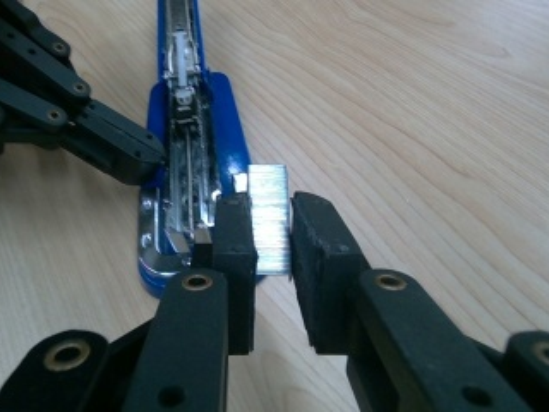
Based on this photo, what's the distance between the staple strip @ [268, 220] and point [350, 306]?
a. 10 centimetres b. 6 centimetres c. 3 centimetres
c

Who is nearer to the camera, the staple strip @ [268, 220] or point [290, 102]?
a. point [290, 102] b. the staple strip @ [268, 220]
b

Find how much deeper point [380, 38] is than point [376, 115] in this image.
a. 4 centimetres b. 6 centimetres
a

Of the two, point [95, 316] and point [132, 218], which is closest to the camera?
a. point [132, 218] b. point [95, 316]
b

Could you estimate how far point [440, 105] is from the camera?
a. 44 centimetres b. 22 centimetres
b

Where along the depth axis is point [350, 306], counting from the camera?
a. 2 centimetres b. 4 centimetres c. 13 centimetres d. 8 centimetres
d

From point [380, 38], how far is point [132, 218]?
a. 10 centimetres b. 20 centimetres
b

